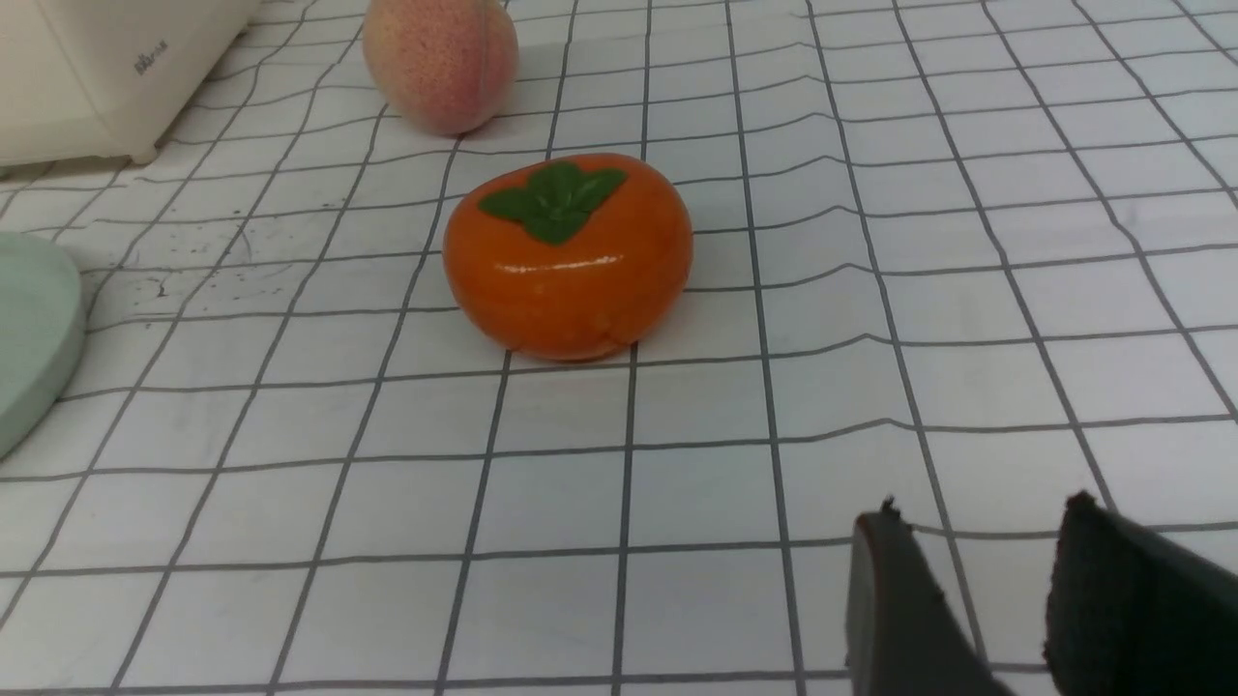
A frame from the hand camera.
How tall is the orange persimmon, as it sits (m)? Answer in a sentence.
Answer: I'd say 0.059 meters.
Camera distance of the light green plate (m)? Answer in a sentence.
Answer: The light green plate sits about 0.371 meters away.
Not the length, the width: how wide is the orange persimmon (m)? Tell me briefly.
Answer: 0.085 meters wide.
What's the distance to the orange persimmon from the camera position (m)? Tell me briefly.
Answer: Looks like 0.281 meters.
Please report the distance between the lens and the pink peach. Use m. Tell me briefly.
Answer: Approximately 0.412 meters.
